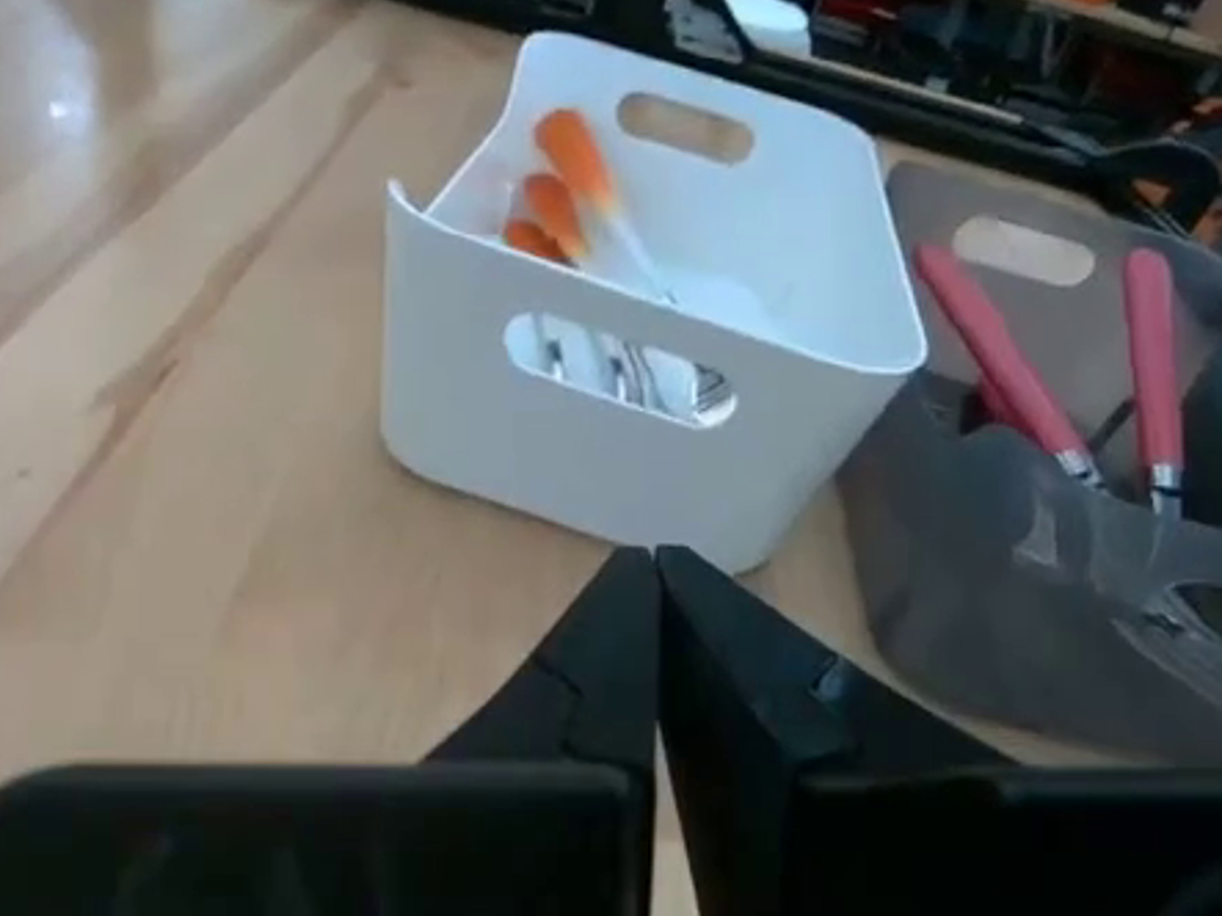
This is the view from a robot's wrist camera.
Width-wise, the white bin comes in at 12.1 centimetres.
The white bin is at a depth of 22.9 centimetres.
